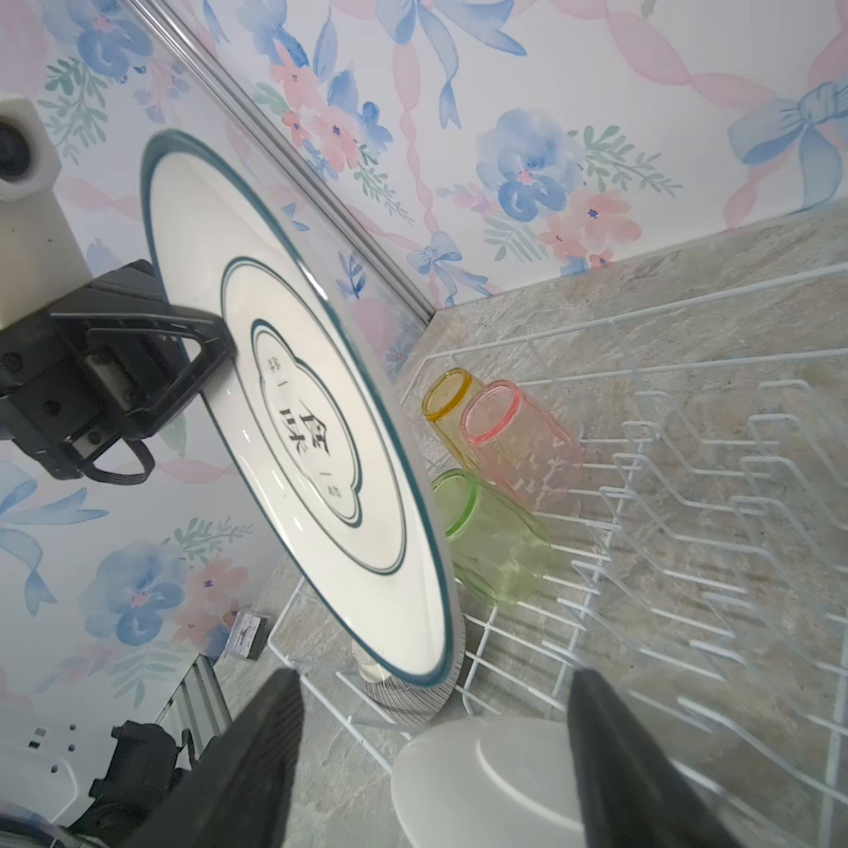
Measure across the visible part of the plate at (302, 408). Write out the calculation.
Physical span ≈ 17.0 cm
Edges: (161, 132), (445, 678)
Span in pixels = √((445 - 161)² + (678 - 132)²) = 615 px
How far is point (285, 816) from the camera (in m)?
0.084
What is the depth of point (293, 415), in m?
0.179
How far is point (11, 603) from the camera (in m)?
0.656
